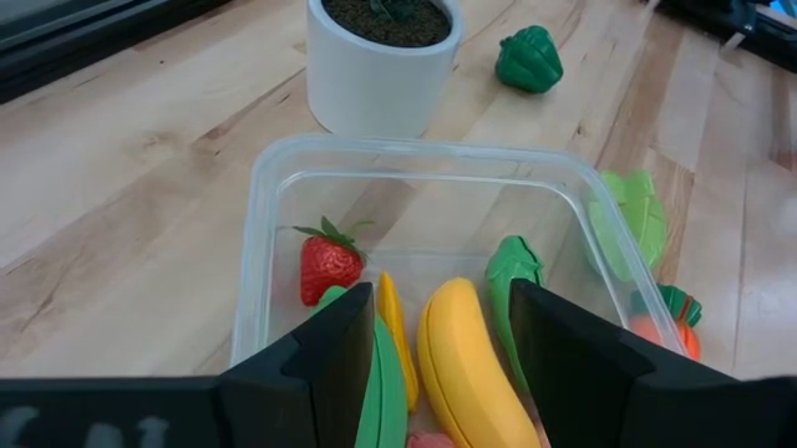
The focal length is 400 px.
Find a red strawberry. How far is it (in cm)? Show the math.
Location: (333, 259)
Endpoints: (300, 263), (364, 257)
Apparent size = √((364 - 300)² + (263 - 257)²) = 64 px
Actual size ≈ 3.1 cm
Distance from the camera = focal length · actual size / apparent size = 400 · 3.1 / 64 = 19.4 cm
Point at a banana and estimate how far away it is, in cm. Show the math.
Location: (477, 406)
Endpoints: (427, 392), (498, 362)
Apparent size = √((498 - 427)² + (392 - 362)²) = 77 px
Actual size ≈ 3.3 cm
Distance from the camera = focal length · actual size / apparent size = 400 · 3.3 / 77 = 17.1 cm
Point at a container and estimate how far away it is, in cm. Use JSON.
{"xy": [529, 186], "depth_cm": 21.1}
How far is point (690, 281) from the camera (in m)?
0.271
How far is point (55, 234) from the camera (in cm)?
19.8
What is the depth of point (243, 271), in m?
0.137
